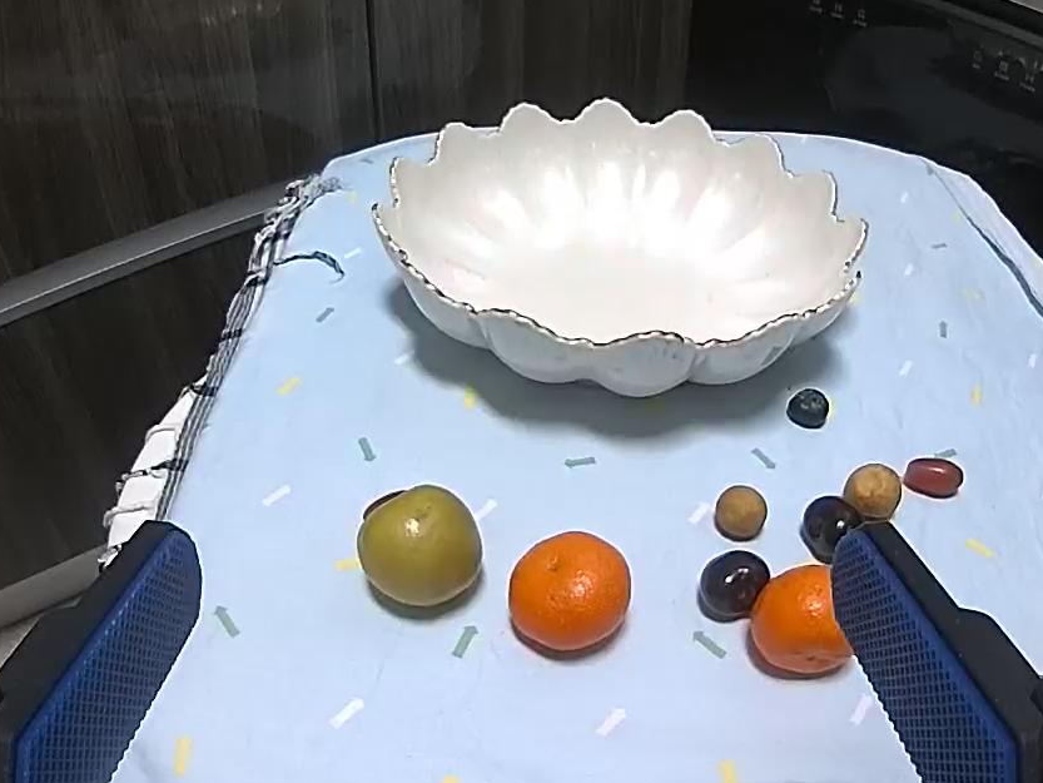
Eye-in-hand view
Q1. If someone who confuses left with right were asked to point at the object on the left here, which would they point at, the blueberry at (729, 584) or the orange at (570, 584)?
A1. the blueberry

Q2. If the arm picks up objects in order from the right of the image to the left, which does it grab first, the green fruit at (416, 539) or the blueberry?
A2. the blueberry

